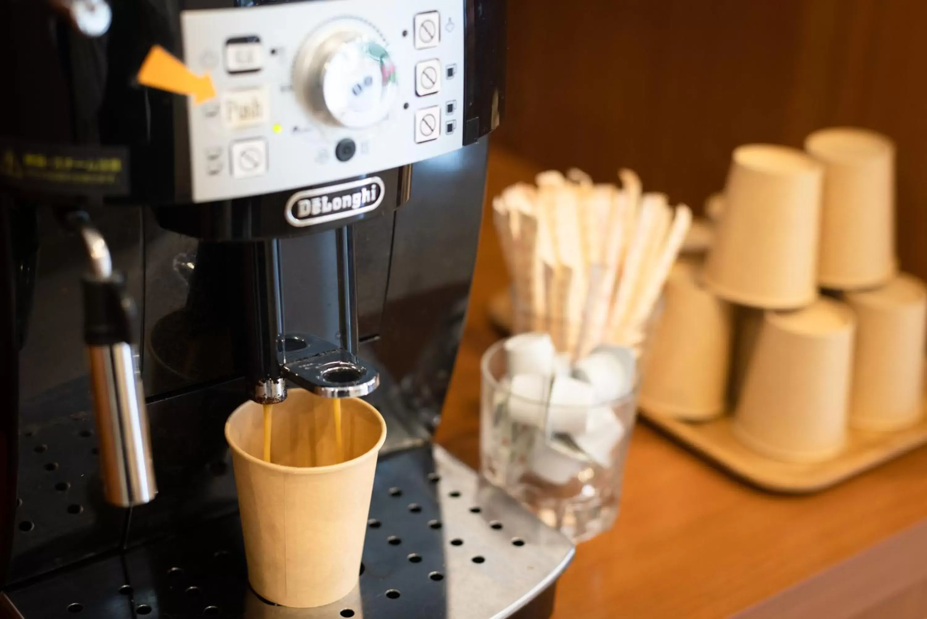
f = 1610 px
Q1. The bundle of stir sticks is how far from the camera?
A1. Approx. 96.2 cm.

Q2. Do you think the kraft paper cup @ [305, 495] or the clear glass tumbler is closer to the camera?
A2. The kraft paper cup.

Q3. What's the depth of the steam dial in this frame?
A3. Approx. 66.4 cm.

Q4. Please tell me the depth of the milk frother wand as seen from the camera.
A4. Approx. 65.2 cm.

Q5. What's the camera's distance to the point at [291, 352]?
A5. Approx. 74.4 cm.

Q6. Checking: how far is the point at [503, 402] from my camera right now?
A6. Approx. 89.6 cm.

